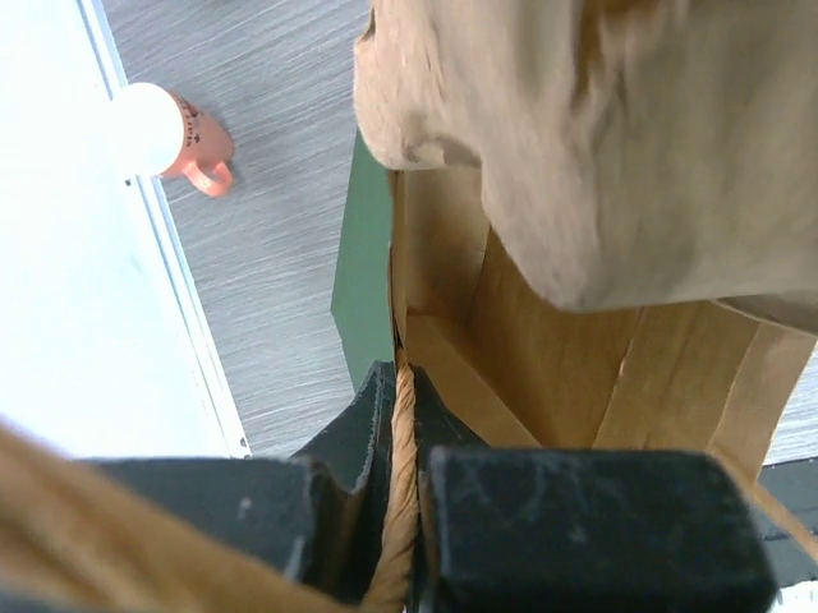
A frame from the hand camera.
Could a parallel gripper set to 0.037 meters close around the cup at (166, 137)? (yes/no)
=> No
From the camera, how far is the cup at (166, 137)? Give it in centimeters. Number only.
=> 37.9
